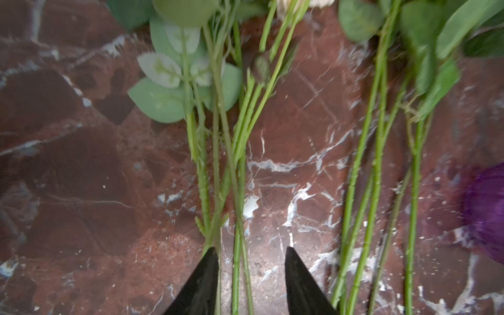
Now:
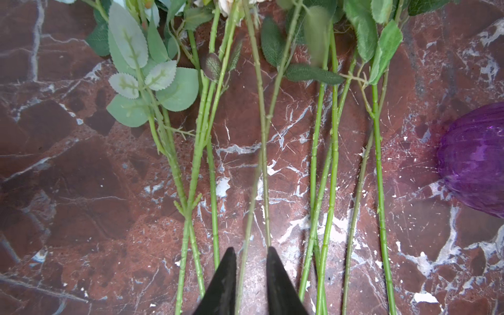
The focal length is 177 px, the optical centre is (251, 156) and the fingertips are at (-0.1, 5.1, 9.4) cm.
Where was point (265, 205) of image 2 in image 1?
[294, 232]
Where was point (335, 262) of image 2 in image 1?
[358, 303]
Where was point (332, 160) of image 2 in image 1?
[372, 193]
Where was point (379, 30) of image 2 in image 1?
[438, 65]
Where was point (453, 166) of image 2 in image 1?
[480, 214]
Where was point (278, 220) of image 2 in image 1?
[306, 251]
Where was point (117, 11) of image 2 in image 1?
out of view
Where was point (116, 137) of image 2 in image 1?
[130, 130]
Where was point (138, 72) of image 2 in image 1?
[185, 58]
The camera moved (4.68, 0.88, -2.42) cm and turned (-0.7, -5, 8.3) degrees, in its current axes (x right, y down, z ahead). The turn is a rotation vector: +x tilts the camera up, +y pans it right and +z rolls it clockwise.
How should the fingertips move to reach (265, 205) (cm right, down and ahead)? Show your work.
Match in image 1: (294, 232)
Lens distortion: small
Corrected for the turn = (294, 232) rotated by (0.7, 5, -8.3) degrees = (321, 223)
Shift in x = 321 - 265 = 56 px
Pixels from centre = 321 - 251 = 70 px
Depth = (focal length * move right - pixels from centre * move ahead) / shift = (177 * 4.68 - 70 * (-2.42)) / 56 = (828.36 - (-169.4)) / 56 = 997.76 / 56 = 17.8 cm
Right of the camera: about 1.4 cm
Down from the camera: about 4.5 cm
Offset = (right, down, depth) - fingertips = (1.4, 4.5, 17.8) - (-0.1, 5.1, 9.4) = (1.5, -0.6, 8.4) cm
Between the fingers? no
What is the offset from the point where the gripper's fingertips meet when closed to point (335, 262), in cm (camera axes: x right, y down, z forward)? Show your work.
Match in image 1: (358, 303)
Lens distortion: small
Corrected for the turn = (358, 303) rotated by (0.7, 5, -8.3) degrees = (401, 290)
Shift in x = 401 - 335 = 66 px
Pixels from centre = 401 - 251 = 150 px
Depth = (focal length * move right - pixels from centre * move ahead) / shift = (177 * 4.68 - 150 * (-2.42)) / 66 = (828.36 - (-363)) / 66 = 1191.36 / 66 = 18.1 cm
Right of the camera: about 8.6 cm
Down from the camera: about 10.2 cm
Offset = (right, down, depth) - fingertips = (8.6, 10.2, 18.1) - (-0.1, 5.1, 9.4) = (8.7, 5.1, 8.7) cm
Between the fingers? no
